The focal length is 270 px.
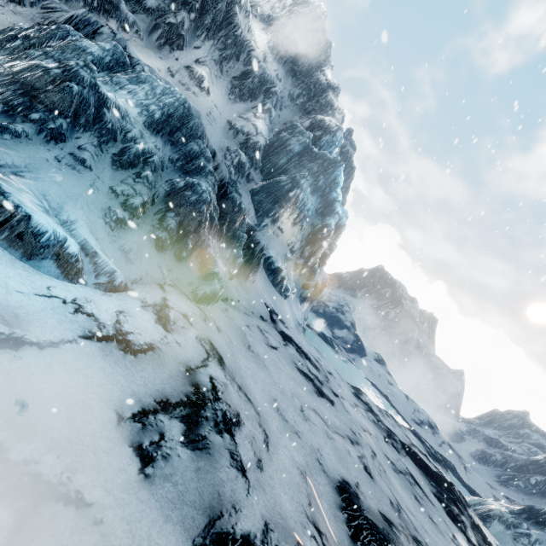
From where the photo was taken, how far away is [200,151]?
11.1 meters

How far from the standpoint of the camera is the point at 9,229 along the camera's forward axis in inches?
191

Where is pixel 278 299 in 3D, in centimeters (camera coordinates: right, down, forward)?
(42, 205, 2084)

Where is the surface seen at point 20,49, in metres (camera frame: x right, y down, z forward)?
(-8.06, -7.16, 8.73)

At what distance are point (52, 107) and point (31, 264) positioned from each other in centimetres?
468

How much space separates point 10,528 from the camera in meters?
2.59

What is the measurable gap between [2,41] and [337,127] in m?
27.5

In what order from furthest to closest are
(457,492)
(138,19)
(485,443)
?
(485,443)
(138,19)
(457,492)

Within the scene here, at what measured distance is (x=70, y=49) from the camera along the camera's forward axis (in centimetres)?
905

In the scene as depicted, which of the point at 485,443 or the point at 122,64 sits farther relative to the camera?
the point at 485,443

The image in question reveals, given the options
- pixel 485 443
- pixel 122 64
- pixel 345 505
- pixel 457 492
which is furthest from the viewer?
pixel 485 443

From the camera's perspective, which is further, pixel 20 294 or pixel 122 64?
pixel 122 64

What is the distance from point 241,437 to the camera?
555cm

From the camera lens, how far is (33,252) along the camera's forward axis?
5043 millimetres

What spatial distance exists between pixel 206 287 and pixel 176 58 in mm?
19629

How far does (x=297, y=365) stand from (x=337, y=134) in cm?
2605

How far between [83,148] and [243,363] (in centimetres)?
790

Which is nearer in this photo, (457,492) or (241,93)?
(457,492)

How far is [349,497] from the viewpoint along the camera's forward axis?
23.9 feet

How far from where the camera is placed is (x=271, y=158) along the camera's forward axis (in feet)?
83.0

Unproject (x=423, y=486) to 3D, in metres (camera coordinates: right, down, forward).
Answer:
(7.55, 10.71, 13.68)

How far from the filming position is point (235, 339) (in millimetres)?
10266

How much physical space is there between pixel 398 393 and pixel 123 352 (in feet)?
168
